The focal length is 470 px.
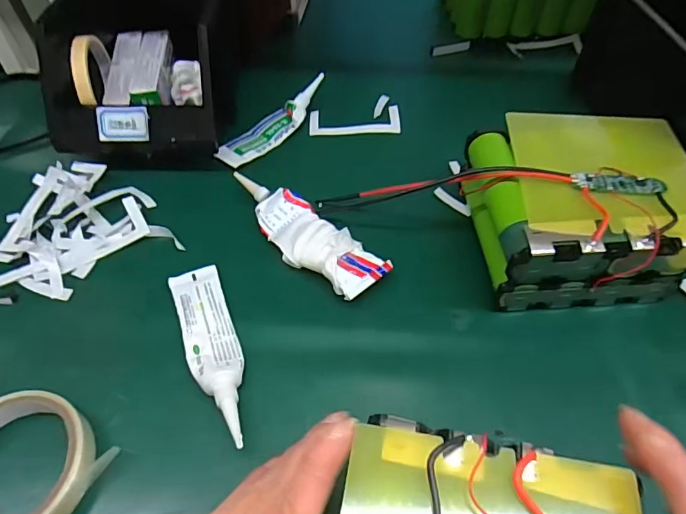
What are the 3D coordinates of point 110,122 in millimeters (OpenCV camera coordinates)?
(-214, -124, 435)

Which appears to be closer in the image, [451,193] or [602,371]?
[602,371]

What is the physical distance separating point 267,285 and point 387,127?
0.755ft

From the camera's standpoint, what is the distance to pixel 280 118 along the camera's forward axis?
513 mm

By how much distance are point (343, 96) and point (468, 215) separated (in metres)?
0.218

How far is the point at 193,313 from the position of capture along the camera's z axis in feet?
1.189

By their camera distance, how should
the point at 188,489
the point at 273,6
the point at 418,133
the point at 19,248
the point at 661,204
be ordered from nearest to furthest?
the point at 188,489 < the point at 661,204 < the point at 19,248 < the point at 418,133 < the point at 273,6

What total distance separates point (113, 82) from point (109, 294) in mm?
236

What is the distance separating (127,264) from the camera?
0.401m

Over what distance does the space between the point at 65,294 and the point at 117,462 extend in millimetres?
153

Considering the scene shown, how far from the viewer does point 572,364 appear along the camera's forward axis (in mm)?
344

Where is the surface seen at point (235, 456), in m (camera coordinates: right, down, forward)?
(-0.067, 0.124, 0.293)

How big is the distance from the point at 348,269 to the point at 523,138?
0.592 feet

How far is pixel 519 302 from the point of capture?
364mm

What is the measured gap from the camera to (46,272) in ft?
1.299

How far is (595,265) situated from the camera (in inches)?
12.93

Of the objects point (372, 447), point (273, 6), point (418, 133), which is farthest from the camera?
point (273, 6)

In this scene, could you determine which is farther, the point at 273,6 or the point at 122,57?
the point at 273,6

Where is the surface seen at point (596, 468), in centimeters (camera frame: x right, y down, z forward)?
(12.2, 10.2, 22.8)

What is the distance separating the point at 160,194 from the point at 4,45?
0.286 m

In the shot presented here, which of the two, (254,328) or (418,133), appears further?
(418,133)

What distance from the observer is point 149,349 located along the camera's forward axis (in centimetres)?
34.9

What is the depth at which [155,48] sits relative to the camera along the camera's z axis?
515 mm
